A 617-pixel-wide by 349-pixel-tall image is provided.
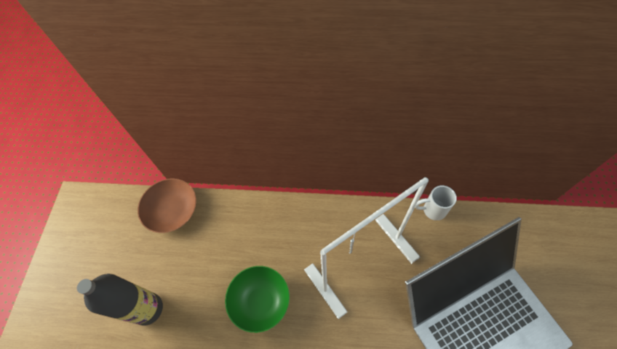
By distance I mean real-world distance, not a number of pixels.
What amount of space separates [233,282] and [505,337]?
0.71 meters

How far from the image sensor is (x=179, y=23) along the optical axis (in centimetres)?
111.1

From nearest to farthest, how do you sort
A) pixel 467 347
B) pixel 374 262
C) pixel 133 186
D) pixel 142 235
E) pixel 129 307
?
pixel 129 307 < pixel 467 347 < pixel 374 262 < pixel 142 235 < pixel 133 186

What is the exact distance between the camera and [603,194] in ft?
6.39

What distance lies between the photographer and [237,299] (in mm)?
1060

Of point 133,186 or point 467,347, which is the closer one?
point 467,347

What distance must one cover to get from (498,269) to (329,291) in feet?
1.48

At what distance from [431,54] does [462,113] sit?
32.6cm

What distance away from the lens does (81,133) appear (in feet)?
7.46

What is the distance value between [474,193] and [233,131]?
121.7 centimetres

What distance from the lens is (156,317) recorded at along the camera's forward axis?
1050 millimetres

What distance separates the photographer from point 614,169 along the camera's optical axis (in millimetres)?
2007

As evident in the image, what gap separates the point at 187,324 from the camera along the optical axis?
3.456 ft

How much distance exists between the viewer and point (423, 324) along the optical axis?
3.326 ft

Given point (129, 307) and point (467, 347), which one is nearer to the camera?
point (129, 307)

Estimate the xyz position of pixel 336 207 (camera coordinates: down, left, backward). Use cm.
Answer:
(10.1, -8.5, -118.7)

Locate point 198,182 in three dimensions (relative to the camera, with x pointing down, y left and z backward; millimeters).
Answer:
(45, 587, -2081)

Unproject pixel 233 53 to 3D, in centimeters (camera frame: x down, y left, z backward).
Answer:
(-37.2, 23.1, -120.0)

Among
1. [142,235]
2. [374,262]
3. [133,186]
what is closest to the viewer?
[374,262]

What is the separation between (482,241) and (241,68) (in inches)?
34.14

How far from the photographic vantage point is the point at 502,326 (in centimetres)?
100.1

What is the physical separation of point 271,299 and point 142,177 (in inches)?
53.62
